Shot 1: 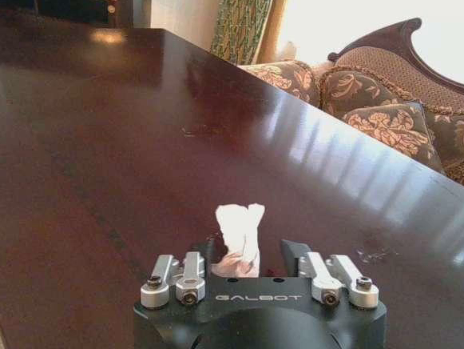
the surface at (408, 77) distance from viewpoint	4.7 ft
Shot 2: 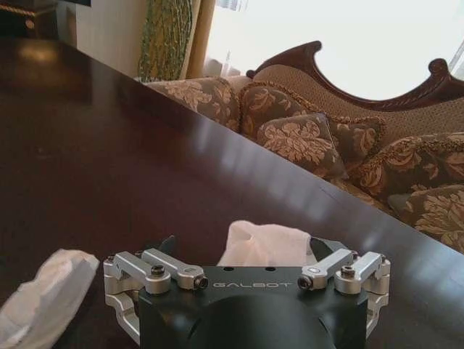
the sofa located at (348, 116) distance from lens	4.3 ft
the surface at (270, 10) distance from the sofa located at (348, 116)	4.1 ft
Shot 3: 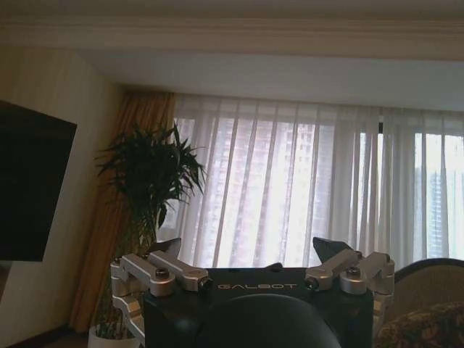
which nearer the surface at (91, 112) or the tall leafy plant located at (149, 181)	The tall leafy plant located at (149, 181)
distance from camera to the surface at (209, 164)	8.9 ft
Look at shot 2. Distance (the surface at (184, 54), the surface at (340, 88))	3.5 ft
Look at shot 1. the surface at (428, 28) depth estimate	4.6 ft
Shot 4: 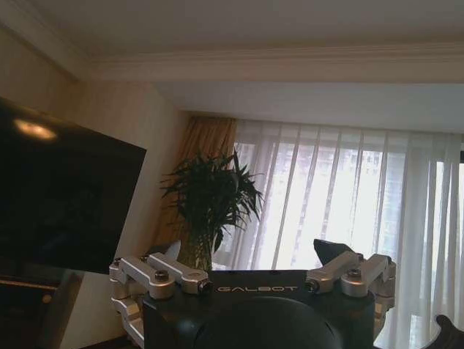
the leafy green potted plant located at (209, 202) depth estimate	6.5 ft
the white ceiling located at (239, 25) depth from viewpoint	6.2 ft
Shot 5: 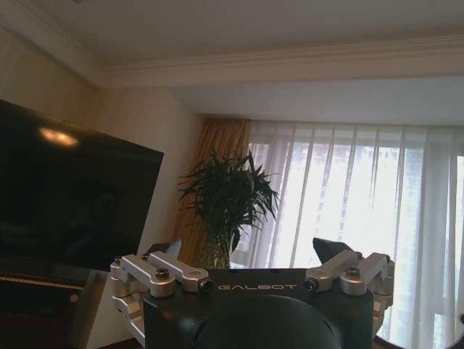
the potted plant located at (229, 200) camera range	6.6 ft
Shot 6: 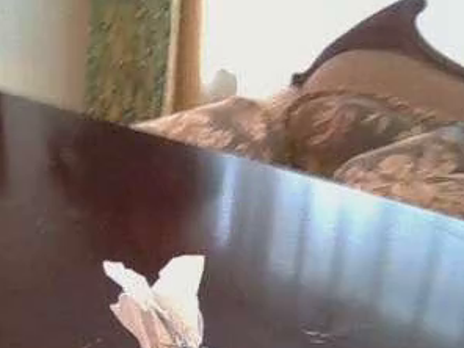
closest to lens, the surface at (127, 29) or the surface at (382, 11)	The surface at (382, 11)
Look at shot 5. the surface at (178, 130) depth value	8.9 ft
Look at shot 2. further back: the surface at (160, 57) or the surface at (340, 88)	The surface at (160, 57)
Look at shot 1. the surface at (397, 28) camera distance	4.8 ft
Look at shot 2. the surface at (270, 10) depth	6.9 ft
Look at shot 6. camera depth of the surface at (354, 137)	5.2 ft
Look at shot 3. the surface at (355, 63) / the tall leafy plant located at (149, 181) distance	5.2 ft
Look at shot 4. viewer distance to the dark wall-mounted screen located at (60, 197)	6.2 ft
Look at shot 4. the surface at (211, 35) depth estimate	6.7 ft
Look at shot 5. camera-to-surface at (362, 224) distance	7.8 ft
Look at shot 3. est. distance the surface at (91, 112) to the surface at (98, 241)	3.7 ft
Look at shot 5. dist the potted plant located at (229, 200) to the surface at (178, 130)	3.5 ft
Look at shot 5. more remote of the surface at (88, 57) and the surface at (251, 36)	The surface at (88, 57)
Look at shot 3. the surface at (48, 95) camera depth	6.9 ft
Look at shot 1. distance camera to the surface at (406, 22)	4.7 ft
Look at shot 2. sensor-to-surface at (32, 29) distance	5.8 ft
